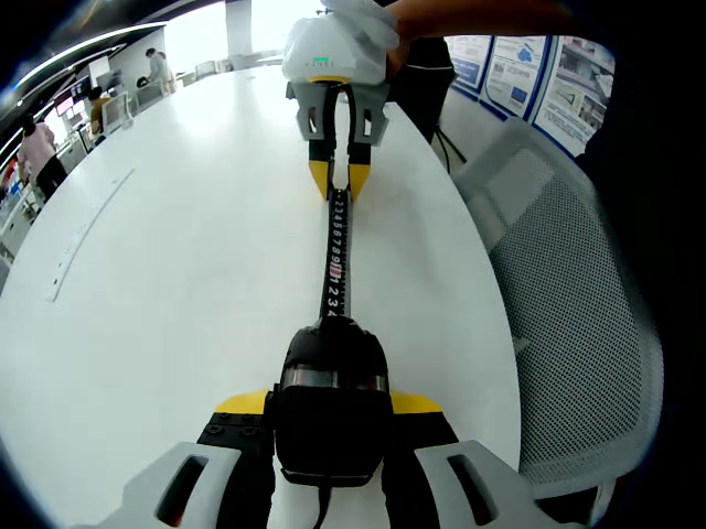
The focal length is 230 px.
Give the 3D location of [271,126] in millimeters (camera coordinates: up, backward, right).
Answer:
(292, -365, -130)

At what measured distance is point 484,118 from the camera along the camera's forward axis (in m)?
1.180

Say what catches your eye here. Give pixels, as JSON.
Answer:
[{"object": "grey mesh chair", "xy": [574, 287]}]

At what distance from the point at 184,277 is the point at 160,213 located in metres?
0.126

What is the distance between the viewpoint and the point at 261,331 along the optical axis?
0.168m

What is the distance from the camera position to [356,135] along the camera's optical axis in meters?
0.192

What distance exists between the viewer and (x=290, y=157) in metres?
0.299

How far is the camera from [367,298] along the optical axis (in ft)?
0.626

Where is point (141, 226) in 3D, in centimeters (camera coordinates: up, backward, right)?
(6.7, -21.4, -25.3)

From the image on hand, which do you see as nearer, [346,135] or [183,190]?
[183,190]

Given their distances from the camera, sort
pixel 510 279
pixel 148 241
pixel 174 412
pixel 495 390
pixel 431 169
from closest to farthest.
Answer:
pixel 174 412
pixel 495 390
pixel 148 241
pixel 510 279
pixel 431 169

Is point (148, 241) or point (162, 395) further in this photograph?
point (148, 241)

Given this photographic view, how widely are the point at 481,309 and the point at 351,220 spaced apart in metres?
0.157

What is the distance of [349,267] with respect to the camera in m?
0.202

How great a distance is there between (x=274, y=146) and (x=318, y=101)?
0.174m

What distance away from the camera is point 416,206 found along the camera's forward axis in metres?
0.262

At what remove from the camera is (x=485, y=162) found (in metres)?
0.270

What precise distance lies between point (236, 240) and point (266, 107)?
1.484 feet
